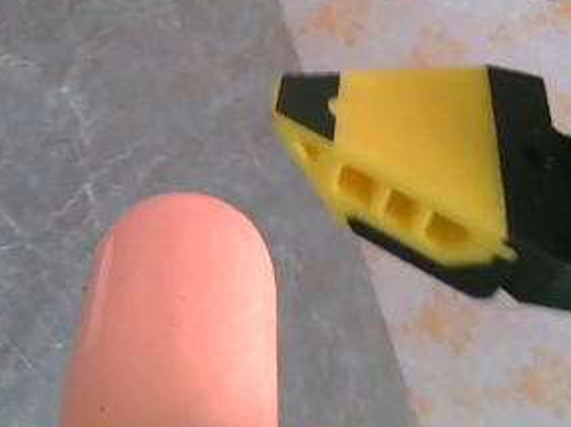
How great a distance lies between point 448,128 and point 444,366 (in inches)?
21.10

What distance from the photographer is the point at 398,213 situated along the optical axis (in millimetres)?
196

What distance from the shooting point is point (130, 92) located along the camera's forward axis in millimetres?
377

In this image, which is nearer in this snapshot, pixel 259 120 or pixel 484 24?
pixel 259 120

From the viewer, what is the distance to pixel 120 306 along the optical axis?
74 millimetres

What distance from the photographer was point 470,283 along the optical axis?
198 mm

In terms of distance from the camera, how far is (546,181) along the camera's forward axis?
197 millimetres

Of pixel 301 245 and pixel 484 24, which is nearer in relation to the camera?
pixel 301 245

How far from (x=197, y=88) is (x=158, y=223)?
38.0 centimetres

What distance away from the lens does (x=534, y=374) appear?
682 millimetres

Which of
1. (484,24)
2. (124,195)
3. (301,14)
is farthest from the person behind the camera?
(301,14)

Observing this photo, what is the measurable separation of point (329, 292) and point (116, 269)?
0.478 meters

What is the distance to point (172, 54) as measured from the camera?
435mm

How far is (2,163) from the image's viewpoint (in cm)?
27.3

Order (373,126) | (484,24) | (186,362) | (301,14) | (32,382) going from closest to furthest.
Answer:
(186,362) < (373,126) < (32,382) < (484,24) < (301,14)

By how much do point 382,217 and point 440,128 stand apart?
1.04 inches

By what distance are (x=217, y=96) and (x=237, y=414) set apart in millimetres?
417

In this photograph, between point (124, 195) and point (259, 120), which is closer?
point (124, 195)

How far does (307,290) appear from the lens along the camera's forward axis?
1.692ft

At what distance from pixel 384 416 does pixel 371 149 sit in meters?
0.426

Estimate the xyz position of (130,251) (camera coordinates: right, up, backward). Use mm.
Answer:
(-16, -4, -80)

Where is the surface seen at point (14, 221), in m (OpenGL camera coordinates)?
(-0.097, -0.003, -0.270)

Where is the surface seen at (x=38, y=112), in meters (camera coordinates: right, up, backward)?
(-0.098, 0.041, -0.302)
